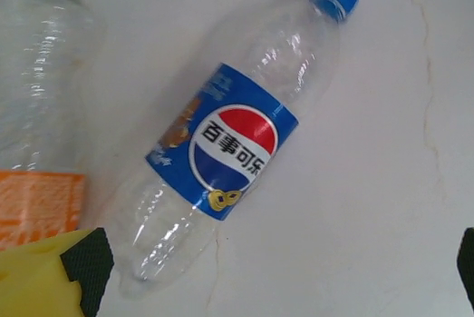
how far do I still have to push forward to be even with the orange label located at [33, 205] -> 8.6 cm
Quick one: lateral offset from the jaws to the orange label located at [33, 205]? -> left: 13.9 cm
